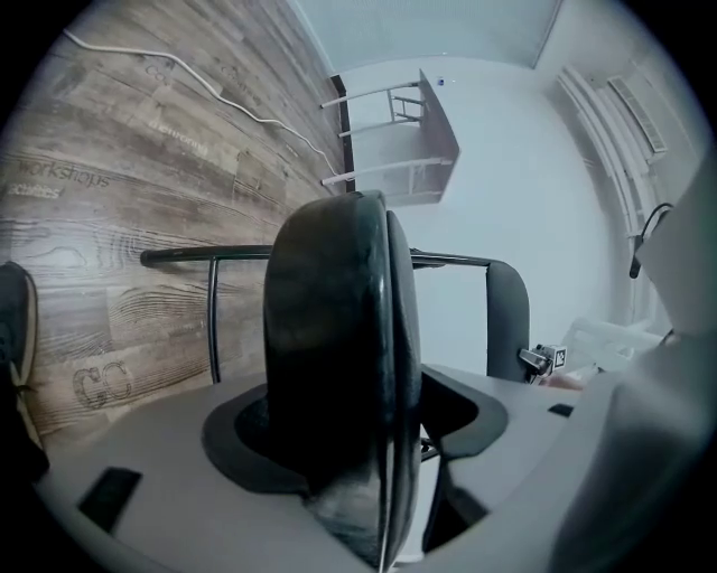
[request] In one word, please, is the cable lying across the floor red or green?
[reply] White
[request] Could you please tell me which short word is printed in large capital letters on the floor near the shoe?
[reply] The word printed there is "GO".
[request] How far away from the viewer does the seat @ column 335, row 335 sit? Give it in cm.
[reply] 6.9 cm
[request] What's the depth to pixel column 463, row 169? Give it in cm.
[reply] 115.3 cm
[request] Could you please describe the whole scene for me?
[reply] This is a sideways, wide-angle view of a room with a wood-patterned floor that has words printed on it. A dark chair with a metal frame stands in the middle, with a pale piece of furniture on legs against the wall beyond it. Part of a shoe can be seen at the edge of the view.
